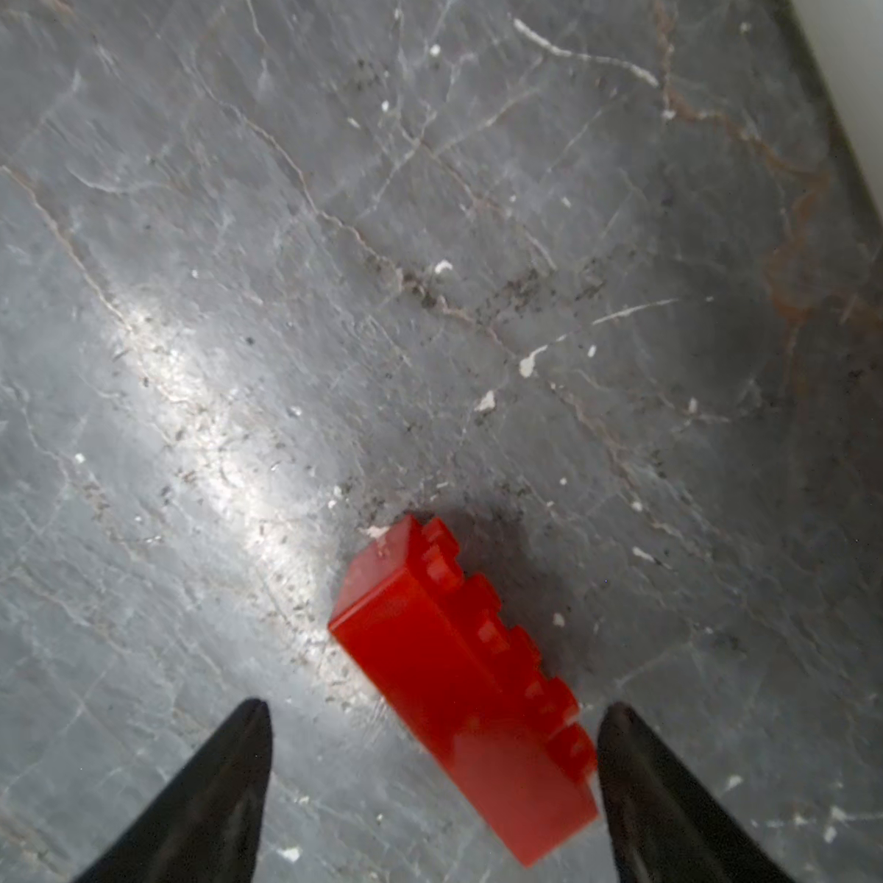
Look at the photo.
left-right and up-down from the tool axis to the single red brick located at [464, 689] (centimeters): 0.3 to the right and 0.7 up
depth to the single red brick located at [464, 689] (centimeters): 9.4
